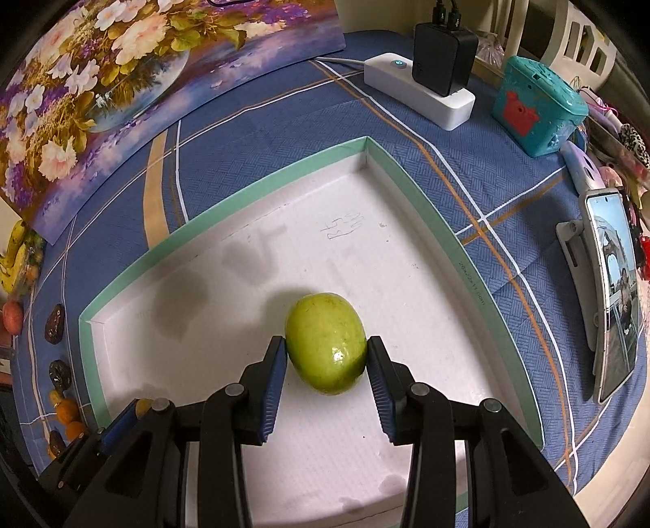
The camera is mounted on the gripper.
Question: In this picture, how far from the camera is the spot at pixel (x=275, y=470) in inches?
Answer: about 4.8 in

Question: Which has the lower depth value, the spot at pixel (x=485, y=301) or the spot at pixel (x=422, y=280)?
Answer: the spot at pixel (x=485, y=301)

Question: From the camera, how far is the spot at pixel (x=410, y=301) in inches?
Answer: about 5.6 in

Question: Range to the spot at pixel (x=235, y=361) in inches?
Answer: about 5.7 in

Question: Given 2.4 in, is the spot at pixel (x=411, y=245) nearer the camera than that? Answer yes or no.
Answer: no

Question: How far is the spot at pixel (x=412, y=187) from where the picture was taken in inches?
Answer: about 5.3 in

